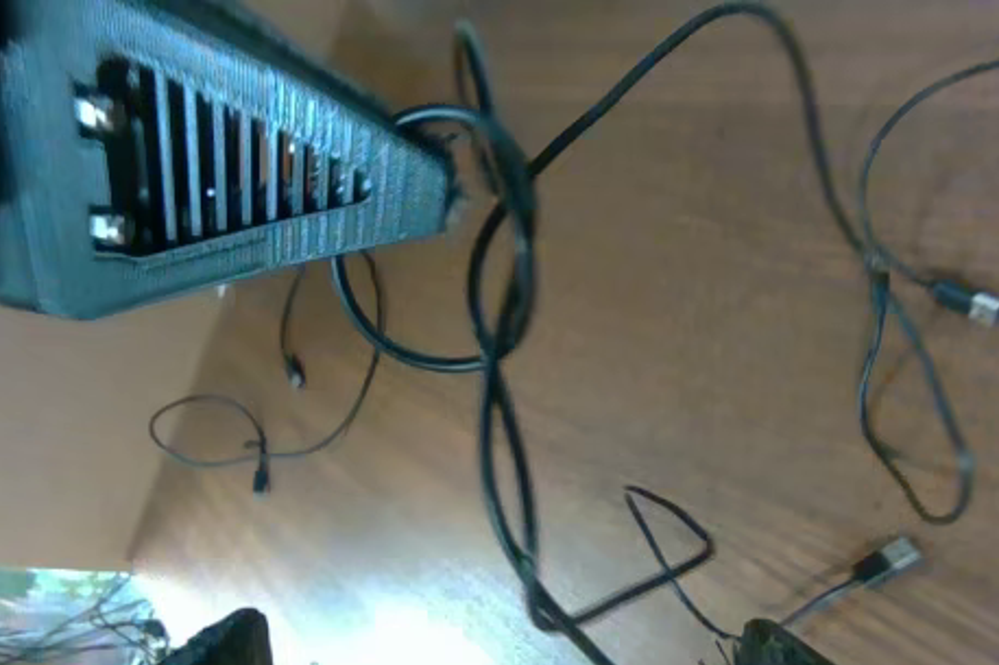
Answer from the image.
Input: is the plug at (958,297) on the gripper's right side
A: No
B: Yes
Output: B
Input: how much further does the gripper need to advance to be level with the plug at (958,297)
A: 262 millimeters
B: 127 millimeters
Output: A
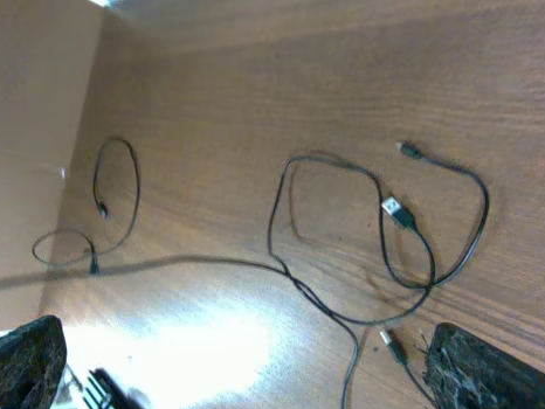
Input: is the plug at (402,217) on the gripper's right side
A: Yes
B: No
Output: A
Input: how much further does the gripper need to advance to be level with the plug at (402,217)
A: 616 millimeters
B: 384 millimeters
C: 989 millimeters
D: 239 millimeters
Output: D
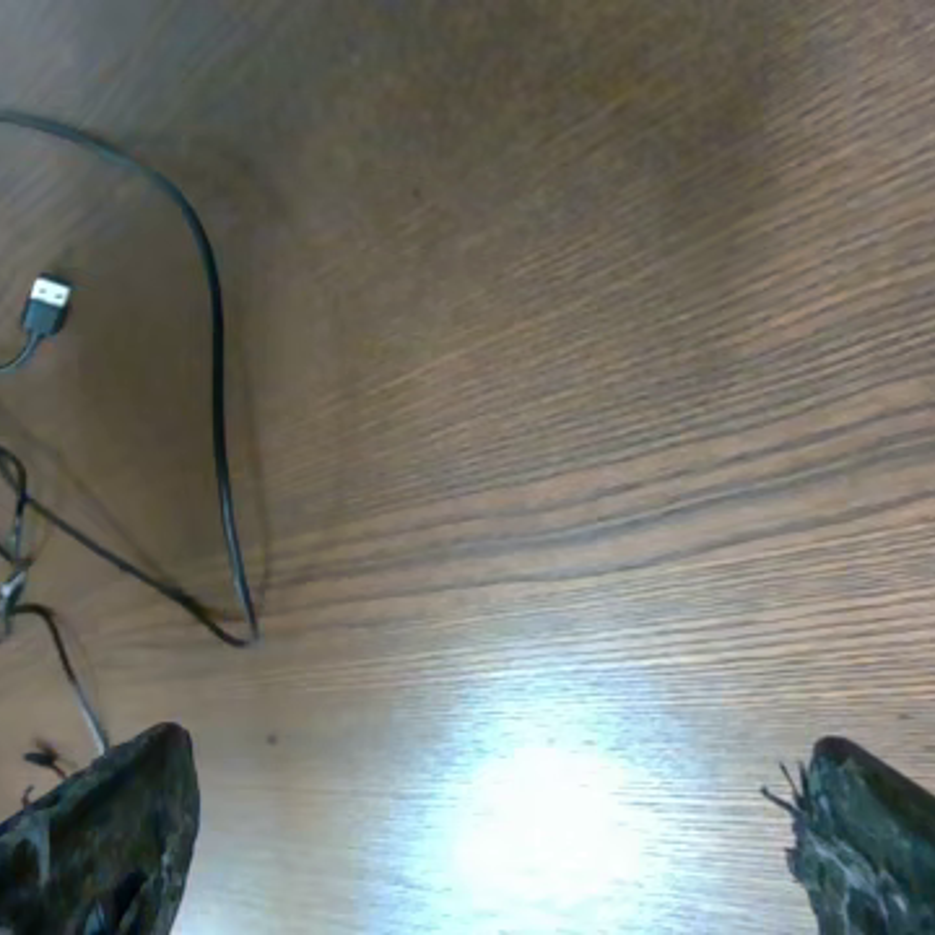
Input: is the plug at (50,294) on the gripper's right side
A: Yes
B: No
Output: B
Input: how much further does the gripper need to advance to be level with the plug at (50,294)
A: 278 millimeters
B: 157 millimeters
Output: A
